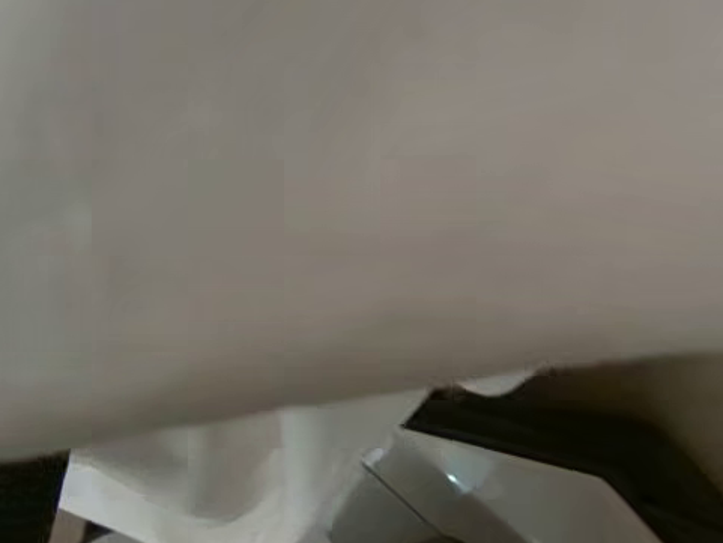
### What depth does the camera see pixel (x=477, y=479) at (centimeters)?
Roughly 57.7 cm.

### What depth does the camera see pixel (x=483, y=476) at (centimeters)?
Roughly 57.6 cm.

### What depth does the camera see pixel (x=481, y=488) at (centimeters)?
Roughly 57.7 cm.

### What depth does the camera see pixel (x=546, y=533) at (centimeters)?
Roughly 57.7 cm.

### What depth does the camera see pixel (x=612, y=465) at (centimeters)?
Roughly 59.1 cm.

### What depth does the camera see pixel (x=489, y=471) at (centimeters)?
Roughly 57.6 cm.

